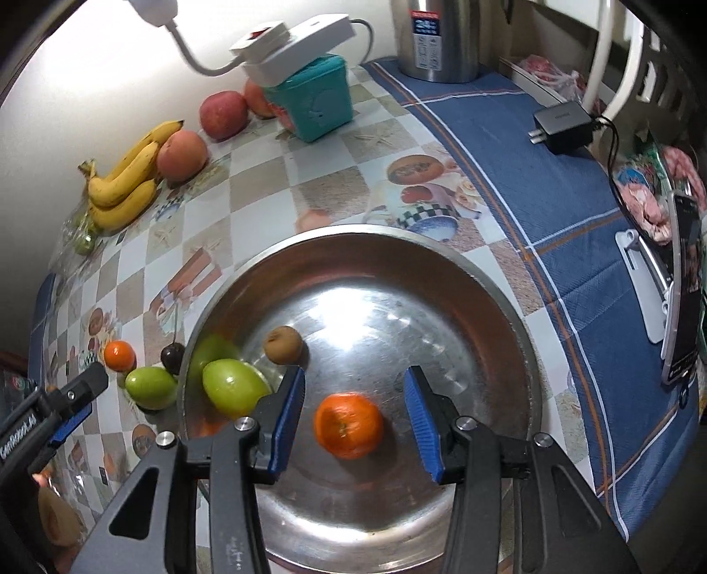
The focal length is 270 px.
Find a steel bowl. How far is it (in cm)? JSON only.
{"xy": [442, 316], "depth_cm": 17.3}
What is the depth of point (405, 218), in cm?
20.5
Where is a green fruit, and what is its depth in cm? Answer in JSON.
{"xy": [234, 388], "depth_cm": 15.3}
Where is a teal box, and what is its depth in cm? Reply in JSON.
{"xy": [318, 102], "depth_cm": 21.7}
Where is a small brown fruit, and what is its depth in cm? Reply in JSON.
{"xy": [283, 345], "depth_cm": 17.1}
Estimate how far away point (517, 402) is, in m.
0.128
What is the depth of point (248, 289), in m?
0.185
